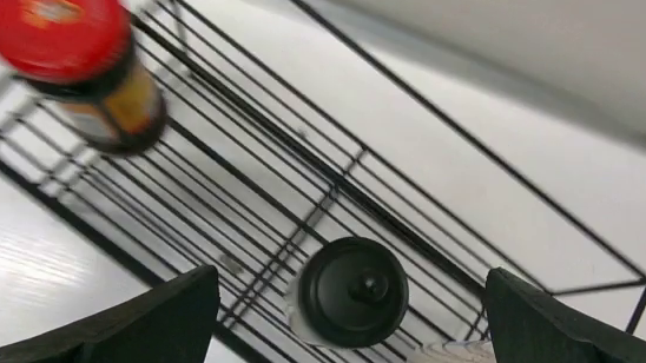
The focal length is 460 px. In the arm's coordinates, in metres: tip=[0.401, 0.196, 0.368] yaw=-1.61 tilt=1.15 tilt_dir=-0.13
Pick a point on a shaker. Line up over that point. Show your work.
Shaker: at (350, 292)
Where the gripper would land: (316, 305)
Gap right in the picture: about 0.017 m
Gap up in the picture: about 0.007 m
Picture right, in the arm's axes = (cos(yaw), sin(yaw)) = (cos(-1.61), sin(-1.61)) = (-0.039, -0.999)
Picture up, in the arm's axes = (-sin(yaw), cos(yaw)) = (0.999, -0.039)
Move = gap right * picture right + gap up * picture up = 0.017 * (-0.039, -0.999) + 0.007 * (0.999, -0.039) = (0.006, -0.017) m
Target = tip + move = (0.401, 0.196) + (0.006, -0.017) = (0.407, 0.179) m
Length of the move = sqrt(0.006^2 + (-0.017)^2) = 0.018 m
Already lined up (within 0.02 m)? 0.018 < 0.02, so yes
